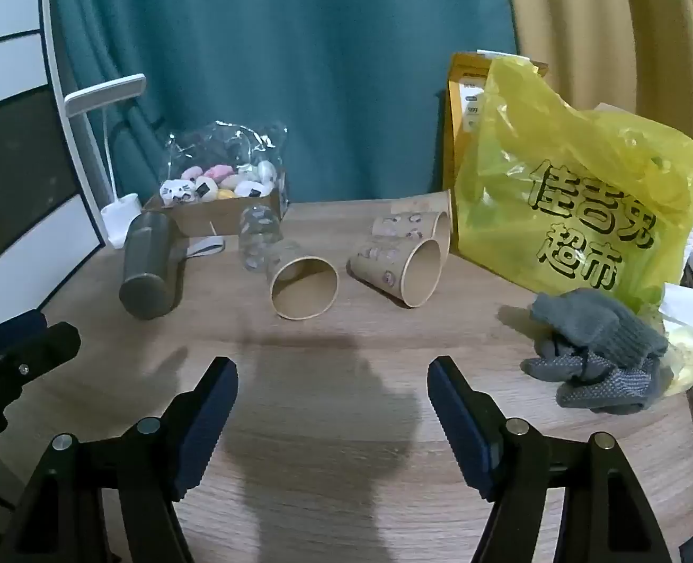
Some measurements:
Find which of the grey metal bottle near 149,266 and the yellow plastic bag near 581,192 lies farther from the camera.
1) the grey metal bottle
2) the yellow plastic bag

1

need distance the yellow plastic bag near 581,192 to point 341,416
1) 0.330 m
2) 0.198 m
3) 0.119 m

1

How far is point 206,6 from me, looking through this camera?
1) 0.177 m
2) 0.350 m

2

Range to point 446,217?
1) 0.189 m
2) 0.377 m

2

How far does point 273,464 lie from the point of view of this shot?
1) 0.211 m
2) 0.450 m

1

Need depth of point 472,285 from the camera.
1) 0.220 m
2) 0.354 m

2

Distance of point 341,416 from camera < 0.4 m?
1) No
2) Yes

2

